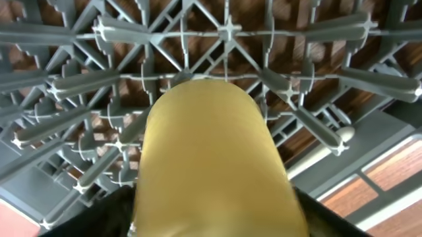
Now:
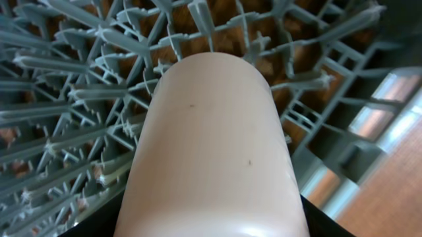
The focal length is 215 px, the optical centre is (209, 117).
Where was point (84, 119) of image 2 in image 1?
[123, 16]
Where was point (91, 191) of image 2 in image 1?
[117, 110]
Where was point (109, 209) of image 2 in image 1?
on the gripper
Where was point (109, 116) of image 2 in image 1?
[157, 20]
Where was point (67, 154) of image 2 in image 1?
[91, 58]
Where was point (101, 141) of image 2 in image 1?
[139, 51]
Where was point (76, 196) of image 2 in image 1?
[94, 112]
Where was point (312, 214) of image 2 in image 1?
on the gripper
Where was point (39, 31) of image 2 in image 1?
out of view
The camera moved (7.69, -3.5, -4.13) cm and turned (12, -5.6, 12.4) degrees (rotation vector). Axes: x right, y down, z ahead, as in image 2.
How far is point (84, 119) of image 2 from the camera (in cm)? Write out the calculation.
In image 1: (123, 16)
Lens distortion: small
Without the rotation = (123, 16) rotated by (-12, 5.6, -12.4) degrees = (138, 85)
Disparity in x = 138 - 84 = 54 px
Pixels from centre = 138 - 209 = -71 px
Depth = (focal length * move right - pixels from centre * move ahead) / disparity = (215 * 7.69 - (-71) * (-4.13)) / 54 = (1653.35 - 293.23) / 54 = 1360.12 / 54 = 25.2 cm
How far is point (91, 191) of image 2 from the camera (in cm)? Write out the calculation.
In image 1: (117, 110)
Lens distortion: small
Without the rotation = (117, 110) rotated by (-12, 5.6, -12.4) degrees = (144, 172)
Disparity in x = 144 - 91 = 53 px
Pixels from centre = 144 - 209 = -65 px
Depth = (focal length * move right - pixels from centre * move ahead) / disparity = (215 * 7.69 - (-65) * (-4.13)) / 53 = (1653.35 - 268.45) / 53 = 1384.9 / 53 = 26.1 cm
